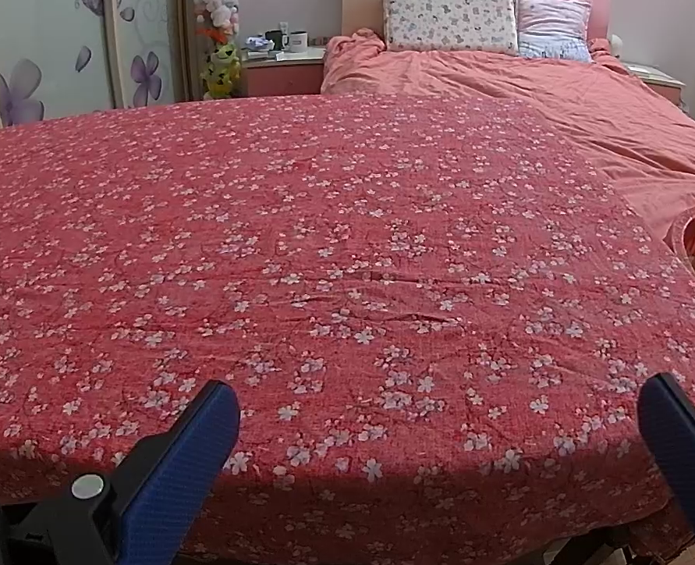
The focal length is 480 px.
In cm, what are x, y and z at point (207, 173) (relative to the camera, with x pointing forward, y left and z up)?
(47.7, 14.7, 10.9)

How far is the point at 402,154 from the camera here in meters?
0.500

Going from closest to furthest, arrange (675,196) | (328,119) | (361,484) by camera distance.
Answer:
1. (361,484)
2. (328,119)
3. (675,196)

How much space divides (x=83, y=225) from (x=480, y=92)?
1.541 metres

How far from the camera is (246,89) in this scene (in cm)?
225.1

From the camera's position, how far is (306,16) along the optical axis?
2.333m

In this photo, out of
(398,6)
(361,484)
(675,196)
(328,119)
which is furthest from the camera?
(398,6)

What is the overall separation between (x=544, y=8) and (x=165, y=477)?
2.701 meters

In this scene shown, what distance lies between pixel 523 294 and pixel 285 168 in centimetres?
27.9

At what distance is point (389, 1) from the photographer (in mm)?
2065

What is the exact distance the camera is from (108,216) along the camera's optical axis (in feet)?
1.353

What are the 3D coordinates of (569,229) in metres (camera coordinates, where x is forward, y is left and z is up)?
(0.375, -0.186, 0.043)

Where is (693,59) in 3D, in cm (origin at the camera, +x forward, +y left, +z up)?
(233.5, -224.9, 148.3)

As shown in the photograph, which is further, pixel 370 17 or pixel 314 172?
pixel 370 17

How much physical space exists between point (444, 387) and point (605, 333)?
11.6cm

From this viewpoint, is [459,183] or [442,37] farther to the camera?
[442,37]

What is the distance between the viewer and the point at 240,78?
2346mm

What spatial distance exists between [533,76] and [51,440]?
209.2 centimetres

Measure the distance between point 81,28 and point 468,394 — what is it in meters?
1.816

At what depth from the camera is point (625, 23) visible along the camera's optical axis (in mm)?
2244

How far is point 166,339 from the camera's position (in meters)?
0.288

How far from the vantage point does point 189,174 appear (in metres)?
0.477

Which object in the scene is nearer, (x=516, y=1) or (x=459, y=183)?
(x=459, y=183)
